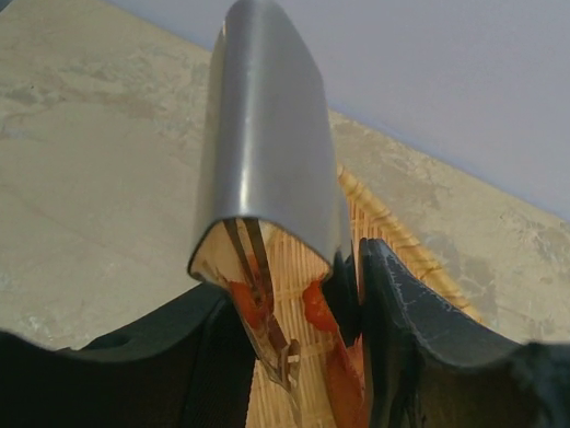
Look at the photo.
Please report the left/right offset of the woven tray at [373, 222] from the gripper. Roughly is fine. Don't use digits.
Right: three centimetres.
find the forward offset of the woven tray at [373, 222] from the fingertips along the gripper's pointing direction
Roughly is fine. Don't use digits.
Eleven centimetres.
